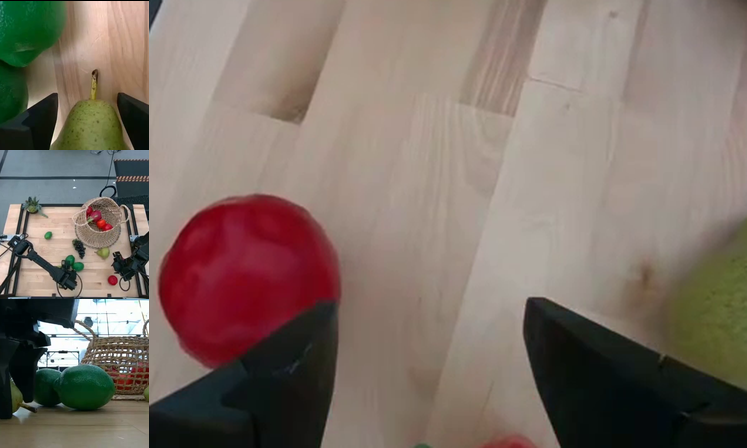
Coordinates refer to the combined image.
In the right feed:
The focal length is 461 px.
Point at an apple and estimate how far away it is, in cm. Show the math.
Position in the image: (249, 275)
Edge pixels: (165, 315), (321, 226)
Size in the image = √((321 − 165)² + (315 − 226)²) = 180 px
Actual size ≈ 6.1 cm
Depth = focal length × actual size ÷ size in the image = 461 × 6.1 ÷ 180 = 15.6 cm
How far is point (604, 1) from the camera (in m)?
0.22
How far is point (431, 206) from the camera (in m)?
0.20
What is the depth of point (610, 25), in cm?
21.6
